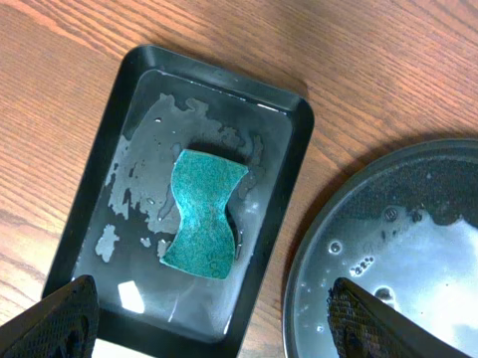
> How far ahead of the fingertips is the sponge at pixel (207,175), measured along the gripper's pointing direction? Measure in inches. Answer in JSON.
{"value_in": 8.0}
